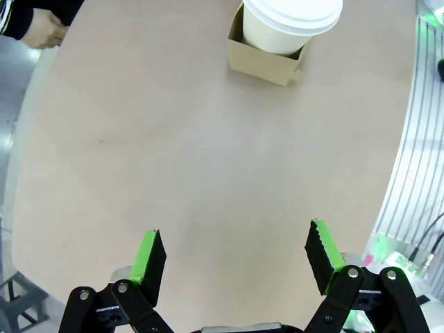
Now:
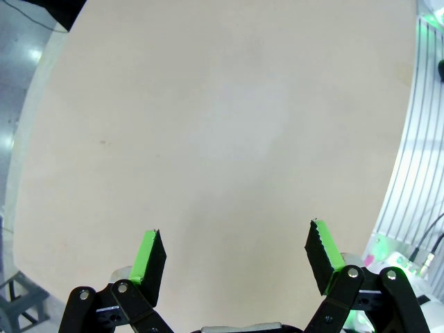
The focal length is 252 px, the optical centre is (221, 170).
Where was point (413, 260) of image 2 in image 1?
[412, 260]
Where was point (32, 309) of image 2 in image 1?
[31, 309]
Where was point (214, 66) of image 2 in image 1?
[213, 66]
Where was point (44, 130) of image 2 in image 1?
[42, 130]
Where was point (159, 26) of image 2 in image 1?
[158, 24]
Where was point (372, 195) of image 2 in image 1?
[372, 194]
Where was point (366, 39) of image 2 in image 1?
[366, 38]
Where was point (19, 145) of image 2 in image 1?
[18, 144]
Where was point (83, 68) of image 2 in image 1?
[82, 67]
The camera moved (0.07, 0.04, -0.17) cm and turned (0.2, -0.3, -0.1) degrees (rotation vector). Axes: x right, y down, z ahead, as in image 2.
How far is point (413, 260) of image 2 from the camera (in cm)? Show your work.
Match in image 1: (412, 260)
Lens distortion: too large to triangulate
Depth ≈ 41.7 cm
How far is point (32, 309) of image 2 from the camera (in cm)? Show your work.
Match in image 1: (31, 309)
Lens distortion: too large to triangulate
Depth ≈ 116.2 cm
